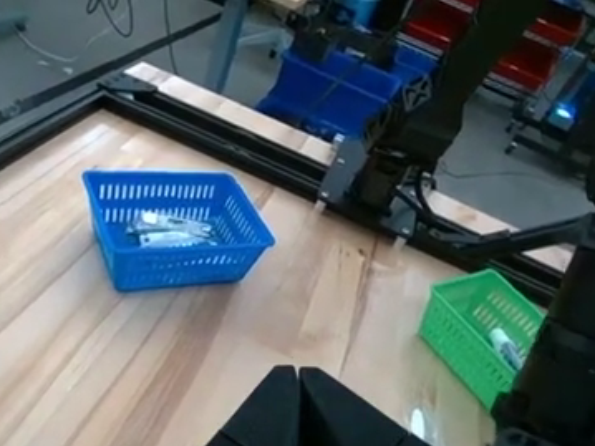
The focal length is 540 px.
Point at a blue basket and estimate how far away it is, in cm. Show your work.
Pixel: (201, 196)
Edges: (94, 232), (261, 218)
Span in the image = √((261 − 94)² + (232 − 218)²) = 168 px
True span ≈ 15.8 cm
Depth = focal length × true span ÷ span in the image = 540 × 15.8 ÷ 168 = 50.8 cm
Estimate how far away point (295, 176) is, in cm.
68.2
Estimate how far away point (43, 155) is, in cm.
58.0
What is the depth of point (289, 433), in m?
0.076
